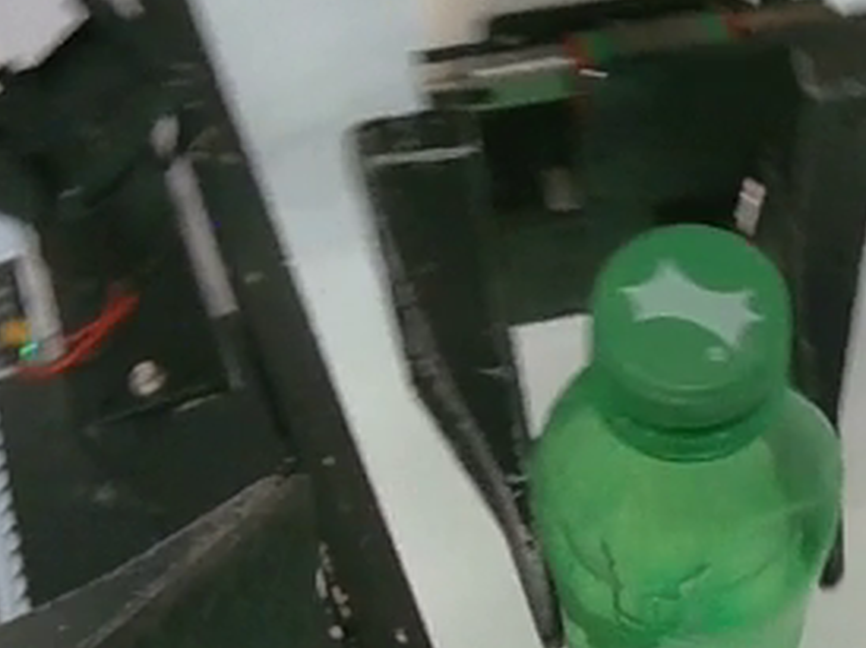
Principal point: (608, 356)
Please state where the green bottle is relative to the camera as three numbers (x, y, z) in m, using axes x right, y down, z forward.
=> (0.011, 0.016, 0.193)
